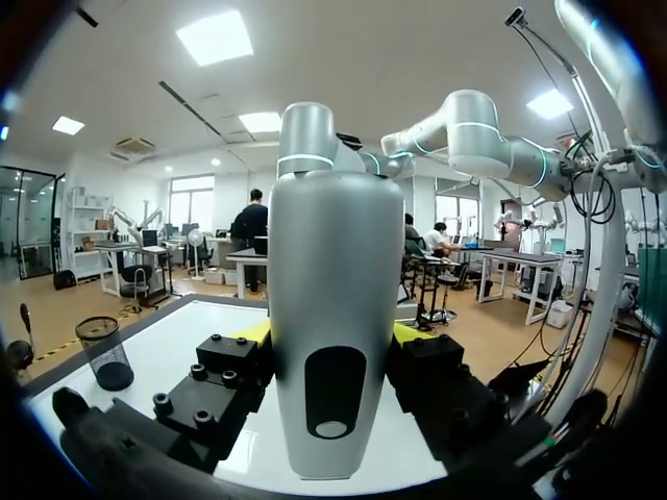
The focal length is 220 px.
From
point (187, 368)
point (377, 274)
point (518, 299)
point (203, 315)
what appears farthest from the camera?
point (518, 299)

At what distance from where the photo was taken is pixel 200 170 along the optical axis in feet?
15.54

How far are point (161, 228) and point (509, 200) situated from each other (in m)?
8.03

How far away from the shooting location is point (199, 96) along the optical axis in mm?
1872

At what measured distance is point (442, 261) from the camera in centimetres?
207.3

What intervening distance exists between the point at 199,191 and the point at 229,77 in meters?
4.34

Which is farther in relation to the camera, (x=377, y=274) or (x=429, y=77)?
(x=429, y=77)

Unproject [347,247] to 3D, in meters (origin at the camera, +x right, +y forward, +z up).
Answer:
(0.005, 0.071, -0.001)

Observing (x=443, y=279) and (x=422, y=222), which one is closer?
(x=443, y=279)

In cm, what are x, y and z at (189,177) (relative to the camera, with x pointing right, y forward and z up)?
(-411.4, 513.6, 187.5)

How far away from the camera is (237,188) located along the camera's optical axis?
517.0cm

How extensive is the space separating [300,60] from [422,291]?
105.56 inches

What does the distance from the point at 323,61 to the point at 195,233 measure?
380.9 centimetres

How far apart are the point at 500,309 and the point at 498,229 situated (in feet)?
3.77

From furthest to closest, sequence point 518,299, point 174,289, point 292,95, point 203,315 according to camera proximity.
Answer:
1. point 174,289
2. point 518,299
3. point 292,95
4. point 203,315

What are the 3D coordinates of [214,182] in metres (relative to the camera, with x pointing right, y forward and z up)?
(-3.185, 5.146, 1.617)

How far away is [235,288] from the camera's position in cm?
341.1

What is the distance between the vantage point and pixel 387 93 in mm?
2135

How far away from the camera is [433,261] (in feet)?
6.76

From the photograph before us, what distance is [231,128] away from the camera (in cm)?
298.7

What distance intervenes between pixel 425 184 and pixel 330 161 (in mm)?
5421

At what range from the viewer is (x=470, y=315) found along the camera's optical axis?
227.5cm

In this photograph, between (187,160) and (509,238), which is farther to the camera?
(509,238)
